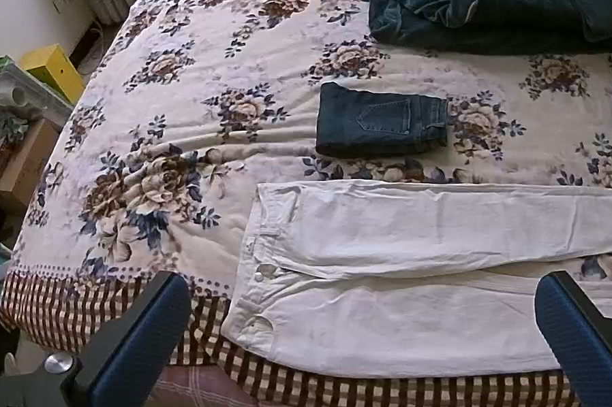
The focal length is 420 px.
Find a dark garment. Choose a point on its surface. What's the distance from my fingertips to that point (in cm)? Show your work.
Where the fingertips would meet: at (354, 262), depth: about 13.1 cm
Dark garment: at (356, 123), depth: about 59.3 cm
Ahead = object depth - fingertip depth = 59.3 - 13.1 = 46.2 cm
Right of the fingertips: about 0.2 cm
Down from the fingertips: about -7.5 cm
Straight-line distance = sqrt(ahead^2 + right^2 + down^2) = sqrt(46.2^2 + 0.2^2 + (-7.5)^2) = 46.8 cm
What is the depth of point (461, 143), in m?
0.582
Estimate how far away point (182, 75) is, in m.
0.699
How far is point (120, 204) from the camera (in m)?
0.556
